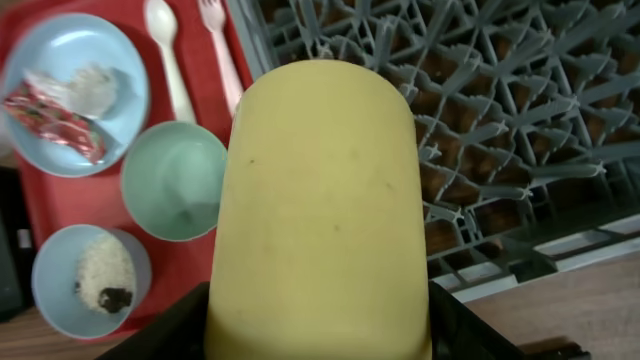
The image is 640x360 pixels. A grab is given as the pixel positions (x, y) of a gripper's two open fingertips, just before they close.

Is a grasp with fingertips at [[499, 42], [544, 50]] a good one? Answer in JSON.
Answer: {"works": true}

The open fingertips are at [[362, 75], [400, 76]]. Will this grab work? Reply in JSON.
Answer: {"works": false, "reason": "misses"}

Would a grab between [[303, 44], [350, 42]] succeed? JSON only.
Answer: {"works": false, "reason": "misses"}

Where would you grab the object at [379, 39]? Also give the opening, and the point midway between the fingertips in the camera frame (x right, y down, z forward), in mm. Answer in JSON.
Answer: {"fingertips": [[363, 48], [401, 48]], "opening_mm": 36, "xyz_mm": [63, -126, 312]}

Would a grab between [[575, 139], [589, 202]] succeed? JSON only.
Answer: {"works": true}

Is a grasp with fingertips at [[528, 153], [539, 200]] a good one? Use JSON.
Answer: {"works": false, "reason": "misses"}

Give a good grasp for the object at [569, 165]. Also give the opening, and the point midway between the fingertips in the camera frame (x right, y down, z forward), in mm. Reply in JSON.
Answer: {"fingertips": [[578, 151], [589, 188]], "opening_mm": 32, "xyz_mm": [224, -8, 270]}

